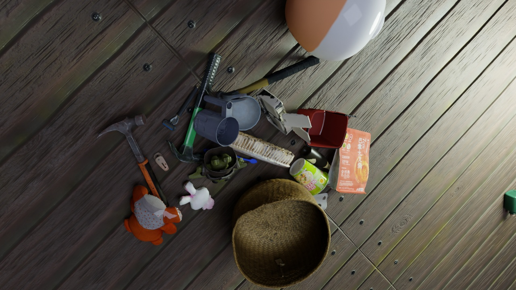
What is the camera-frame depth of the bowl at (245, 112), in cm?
111.2
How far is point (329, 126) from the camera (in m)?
1.091
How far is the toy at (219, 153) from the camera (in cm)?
108.2
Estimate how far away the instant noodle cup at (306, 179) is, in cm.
125.3
